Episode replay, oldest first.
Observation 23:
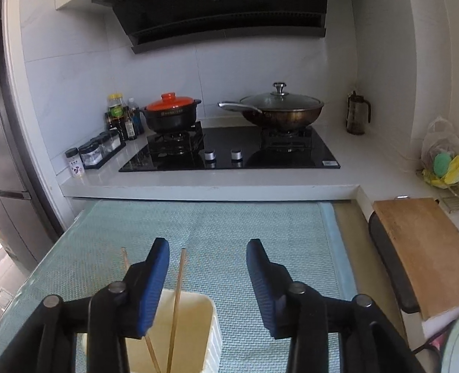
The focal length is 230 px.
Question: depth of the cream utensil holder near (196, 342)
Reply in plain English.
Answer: From where the picture was taken, the cream utensil holder near (196, 342) is about 9.7in away.

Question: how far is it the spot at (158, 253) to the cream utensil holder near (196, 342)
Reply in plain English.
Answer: Between the spot at (158, 253) and the cream utensil holder near (196, 342), the distance is 8.9in.

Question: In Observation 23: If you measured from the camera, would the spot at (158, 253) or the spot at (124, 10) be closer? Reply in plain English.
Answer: Out of the spot at (158, 253) and the spot at (124, 10), closest to the camera is the spot at (158, 253).

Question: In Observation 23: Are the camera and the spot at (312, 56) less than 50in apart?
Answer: yes

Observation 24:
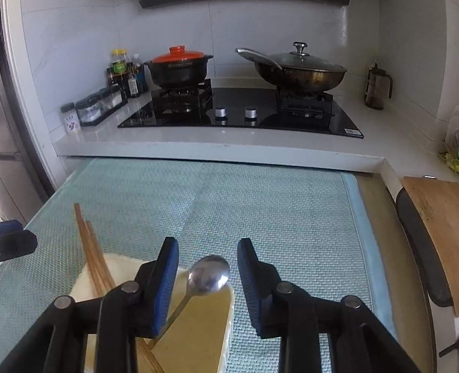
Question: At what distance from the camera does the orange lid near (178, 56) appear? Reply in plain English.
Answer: The orange lid near (178, 56) sits 25.9in from the camera.

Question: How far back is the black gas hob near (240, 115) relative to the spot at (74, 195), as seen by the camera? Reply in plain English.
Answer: The black gas hob near (240, 115) is more remote from the camera than the spot at (74, 195) by 6.6in.

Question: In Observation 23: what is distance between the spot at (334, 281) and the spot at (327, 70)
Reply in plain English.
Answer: In the real scene, the spot at (334, 281) and the spot at (327, 70) are separated by 36.2in, point to point.

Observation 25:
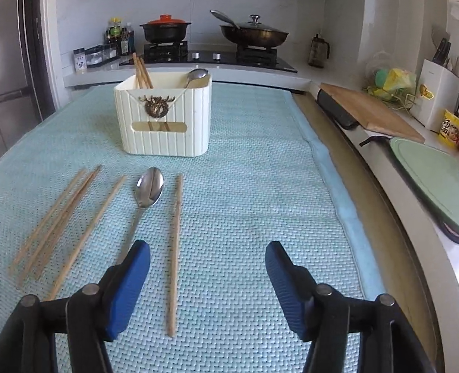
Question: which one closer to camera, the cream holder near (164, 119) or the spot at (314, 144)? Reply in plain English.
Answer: From the camera's viewpoint, the closer of the cream holder near (164, 119) and the spot at (314, 144) is the cream holder near (164, 119).

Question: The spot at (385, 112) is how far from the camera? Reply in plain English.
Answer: The spot at (385, 112) appears at a camera distance of 20.1in.

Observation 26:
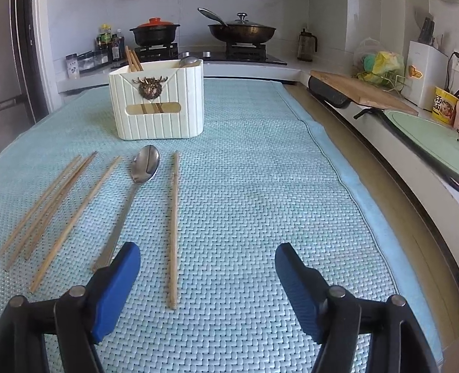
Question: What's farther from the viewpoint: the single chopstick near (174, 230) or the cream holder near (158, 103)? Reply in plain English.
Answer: From the camera's viewpoint, the farther of the single chopstick near (174, 230) and the cream holder near (158, 103) is the cream holder.

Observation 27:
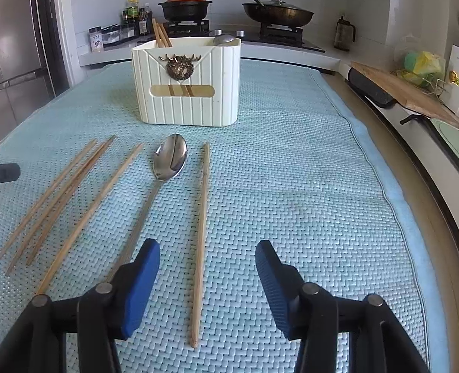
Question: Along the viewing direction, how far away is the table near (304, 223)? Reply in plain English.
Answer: The camera's distance to the table near (304, 223) comes out to 8.4in.

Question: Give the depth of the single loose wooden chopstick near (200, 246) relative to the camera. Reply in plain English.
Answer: From the lens, the single loose wooden chopstick near (200, 246) is about 7.3in away.

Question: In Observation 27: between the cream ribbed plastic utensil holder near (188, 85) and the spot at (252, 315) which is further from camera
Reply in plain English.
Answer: Seen from the camera, of the cream ribbed plastic utensil holder near (188, 85) and the spot at (252, 315) the further one is the cream ribbed plastic utensil holder near (188, 85).

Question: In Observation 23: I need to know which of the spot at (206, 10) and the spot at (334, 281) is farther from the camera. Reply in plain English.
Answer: Measured from the camera, the farther of the spot at (206, 10) and the spot at (334, 281) is the spot at (206, 10).

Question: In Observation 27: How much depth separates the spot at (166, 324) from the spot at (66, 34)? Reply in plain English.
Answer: The spot at (66, 34) is farther from the camera than the spot at (166, 324) by 16.9in.

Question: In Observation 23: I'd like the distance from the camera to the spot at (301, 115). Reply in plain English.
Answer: Along the camera's viewing axis, the spot at (301, 115) is 27.0in out.

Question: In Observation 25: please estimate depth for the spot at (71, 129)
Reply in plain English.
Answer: The distance from the camera to the spot at (71, 129) is 17.9in.

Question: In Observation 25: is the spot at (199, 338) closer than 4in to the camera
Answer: no

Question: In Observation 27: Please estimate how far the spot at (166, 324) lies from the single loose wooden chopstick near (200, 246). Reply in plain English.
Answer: The straight-line distance between the spot at (166, 324) and the single loose wooden chopstick near (200, 246) is 2.8in.

